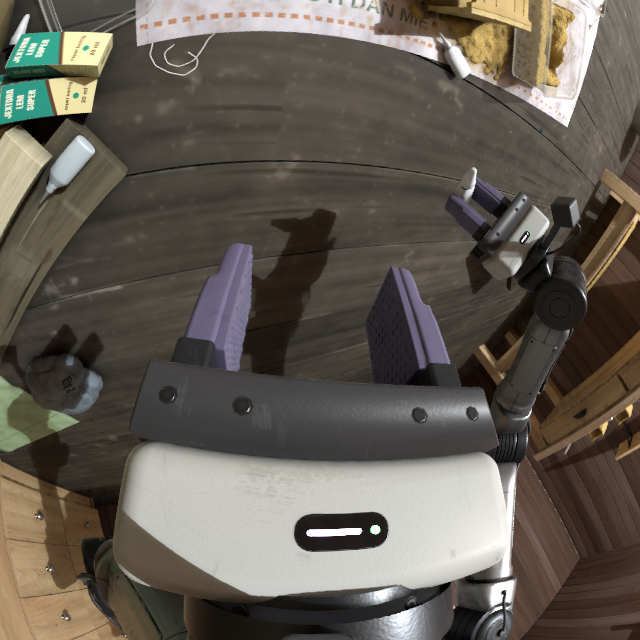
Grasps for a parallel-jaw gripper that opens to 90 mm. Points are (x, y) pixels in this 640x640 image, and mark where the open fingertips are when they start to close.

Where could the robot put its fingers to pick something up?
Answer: [[440, 61], [458, 46]]

